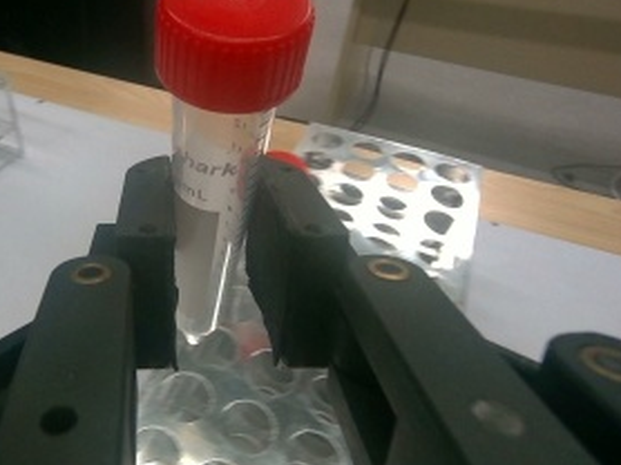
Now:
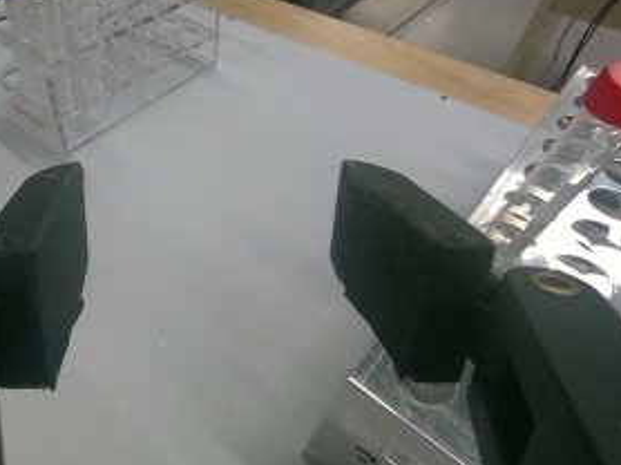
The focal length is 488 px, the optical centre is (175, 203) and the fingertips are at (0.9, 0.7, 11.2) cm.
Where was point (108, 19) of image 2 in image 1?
out of view
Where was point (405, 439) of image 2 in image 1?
out of view
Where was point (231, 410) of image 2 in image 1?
out of view
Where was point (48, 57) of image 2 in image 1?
out of view
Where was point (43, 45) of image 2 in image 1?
out of view
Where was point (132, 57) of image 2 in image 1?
out of view
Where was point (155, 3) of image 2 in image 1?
out of view
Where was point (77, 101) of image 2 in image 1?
out of view
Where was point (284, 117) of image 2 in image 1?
[91, 194]
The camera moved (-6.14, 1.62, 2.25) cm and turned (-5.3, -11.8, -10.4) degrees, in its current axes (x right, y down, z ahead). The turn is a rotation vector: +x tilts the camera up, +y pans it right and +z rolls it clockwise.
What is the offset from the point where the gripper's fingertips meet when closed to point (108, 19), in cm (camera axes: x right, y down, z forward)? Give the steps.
Same point in image 1: out of view, so can't triangulate
Estimated depth: about 31.1 cm
Right of the camera = (x - centre x) * depth / focal length = (108 - 175) * 31.1 / 488 = -4.3 cm
Down from the camera = (y - centre y) * depth / focal length = (19 - 203) * 31.1 / 488 = -11.7 cm
Offset = (right, down, depth) - fingertips = (-4.3, -11.7, 31.1) - (0.9, 0.7, 11.2) = (-5.2, -12.4, 19.9) cm
Is that point where the fingertips would close? no
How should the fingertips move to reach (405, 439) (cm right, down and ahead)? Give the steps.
Same point in image 1: out of view, so can't triangulate
Estimated depth: about 14.0 cm
Right of the camera: about 6.7 cm
Down from the camera: about 6.9 cm
Offset = (right, down, depth) - fingertips = (6.7, 6.9, 14.0) - (0.9, 0.7, 11.2) = (5.8, 6.2, 2.8) cm
Is that point where the fingertips would close? no
